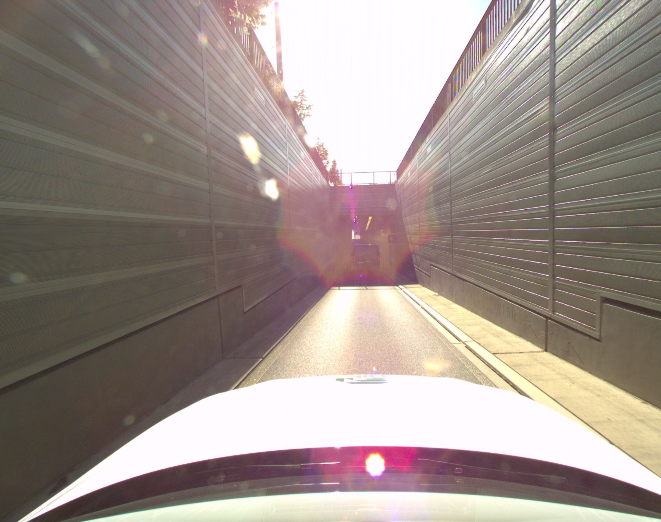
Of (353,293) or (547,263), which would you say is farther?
(353,293)

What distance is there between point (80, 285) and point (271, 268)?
16.6 feet

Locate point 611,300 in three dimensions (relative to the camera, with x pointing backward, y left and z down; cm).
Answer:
(-326, -315, 44)

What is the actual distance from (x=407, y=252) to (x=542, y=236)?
14259 millimetres

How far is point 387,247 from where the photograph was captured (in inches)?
1275

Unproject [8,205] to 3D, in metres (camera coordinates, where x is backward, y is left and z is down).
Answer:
(-2.10, 1.95, -0.34)

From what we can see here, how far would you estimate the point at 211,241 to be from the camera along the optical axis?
4.67 metres

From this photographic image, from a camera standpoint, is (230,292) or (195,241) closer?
(195,241)

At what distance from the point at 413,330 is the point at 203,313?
3781 millimetres

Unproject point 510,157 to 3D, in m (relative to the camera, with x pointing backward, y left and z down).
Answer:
(-5.36, -3.25, -1.83)

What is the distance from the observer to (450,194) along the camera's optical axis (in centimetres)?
904

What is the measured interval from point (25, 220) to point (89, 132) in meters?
0.89

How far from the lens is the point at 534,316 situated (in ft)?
15.7

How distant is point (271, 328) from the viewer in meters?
6.61

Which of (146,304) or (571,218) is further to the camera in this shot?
(571,218)

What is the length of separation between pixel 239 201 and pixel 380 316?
4209 millimetres

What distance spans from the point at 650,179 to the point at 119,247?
4.89m

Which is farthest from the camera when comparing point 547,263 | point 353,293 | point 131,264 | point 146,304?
point 353,293

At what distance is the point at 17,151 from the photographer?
6.97 feet

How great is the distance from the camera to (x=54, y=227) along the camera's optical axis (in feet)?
7.74

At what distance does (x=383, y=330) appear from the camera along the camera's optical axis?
20.5 ft

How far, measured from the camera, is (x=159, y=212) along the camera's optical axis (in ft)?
11.5

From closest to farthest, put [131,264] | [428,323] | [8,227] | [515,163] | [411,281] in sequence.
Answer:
[8,227] < [131,264] < [515,163] < [428,323] < [411,281]
